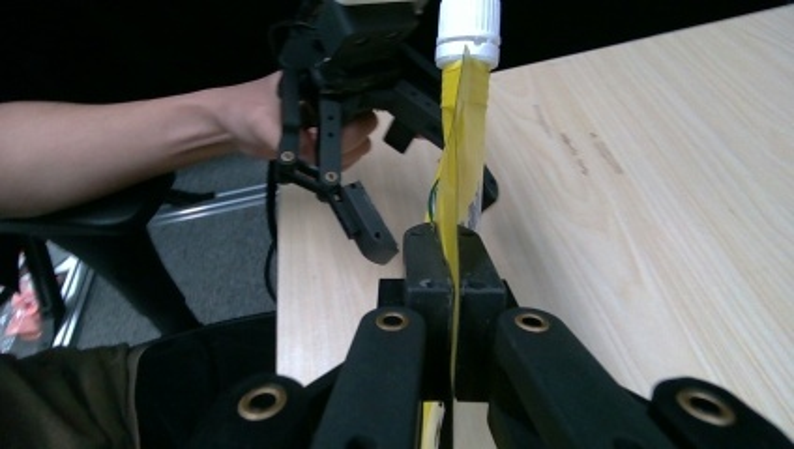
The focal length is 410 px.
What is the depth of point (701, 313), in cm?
25.9
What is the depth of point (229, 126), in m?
0.300
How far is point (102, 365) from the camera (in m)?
0.383
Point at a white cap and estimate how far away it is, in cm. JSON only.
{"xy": [469, 30], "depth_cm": 10.5}
